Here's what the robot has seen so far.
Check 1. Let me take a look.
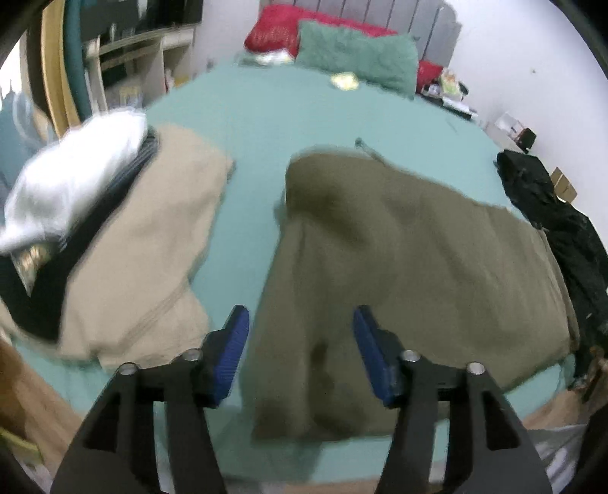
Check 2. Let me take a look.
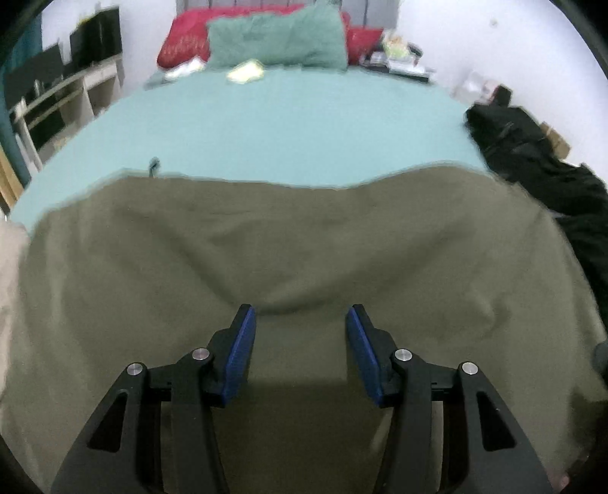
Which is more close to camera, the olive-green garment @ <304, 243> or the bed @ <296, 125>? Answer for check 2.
The olive-green garment is the nearer one.

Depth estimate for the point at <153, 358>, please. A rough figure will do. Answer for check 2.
The point at <153, 358> sits about 10 centimetres away.

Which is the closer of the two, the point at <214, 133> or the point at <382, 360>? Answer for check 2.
The point at <382, 360> sits closer.

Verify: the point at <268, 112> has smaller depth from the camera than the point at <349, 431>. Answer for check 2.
no

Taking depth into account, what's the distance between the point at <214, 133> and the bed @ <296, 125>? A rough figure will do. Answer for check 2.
Close to 12 centimetres.

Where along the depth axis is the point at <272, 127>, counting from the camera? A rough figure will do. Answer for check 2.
I'd say 31 centimetres.

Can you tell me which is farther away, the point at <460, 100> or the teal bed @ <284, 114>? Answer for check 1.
The point at <460, 100>, I'd say.

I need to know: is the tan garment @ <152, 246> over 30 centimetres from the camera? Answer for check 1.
no

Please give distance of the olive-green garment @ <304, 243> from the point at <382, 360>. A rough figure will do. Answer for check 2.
Estimated: 8 centimetres.

